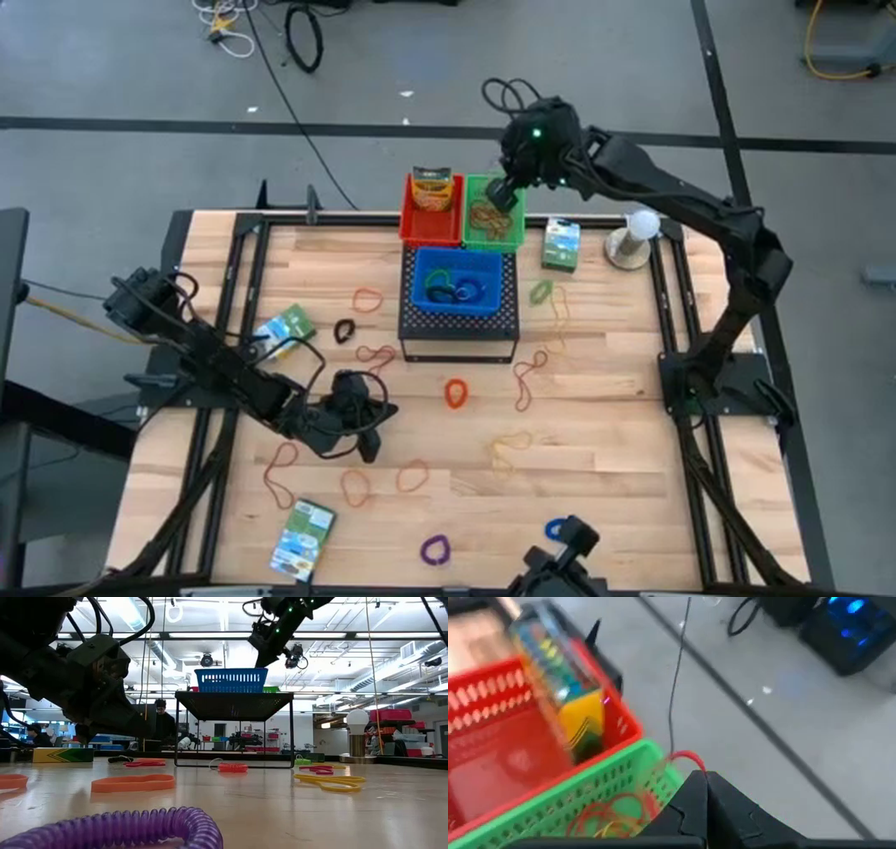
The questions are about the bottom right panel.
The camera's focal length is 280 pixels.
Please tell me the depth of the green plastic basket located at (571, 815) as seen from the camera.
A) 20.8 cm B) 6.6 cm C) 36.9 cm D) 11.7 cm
A) 20.8 cm
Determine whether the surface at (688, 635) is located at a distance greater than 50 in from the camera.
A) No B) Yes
B) Yes
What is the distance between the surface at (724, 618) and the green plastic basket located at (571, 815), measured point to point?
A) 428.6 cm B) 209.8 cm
B) 209.8 cm
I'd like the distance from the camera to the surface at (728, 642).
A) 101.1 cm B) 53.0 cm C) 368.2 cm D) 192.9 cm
D) 192.9 cm
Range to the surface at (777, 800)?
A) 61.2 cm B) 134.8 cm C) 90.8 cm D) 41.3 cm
B) 134.8 cm
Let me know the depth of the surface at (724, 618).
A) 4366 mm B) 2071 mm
B) 2071 mm
